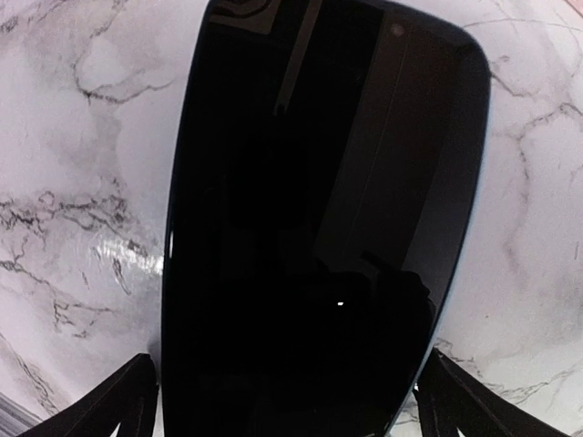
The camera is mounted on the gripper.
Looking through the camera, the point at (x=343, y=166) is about 8.0 cm away.
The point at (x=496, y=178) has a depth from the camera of 8.6 cm.
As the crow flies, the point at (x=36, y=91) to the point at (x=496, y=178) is 15.9 cm.
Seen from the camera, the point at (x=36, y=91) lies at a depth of 8.0 cm.
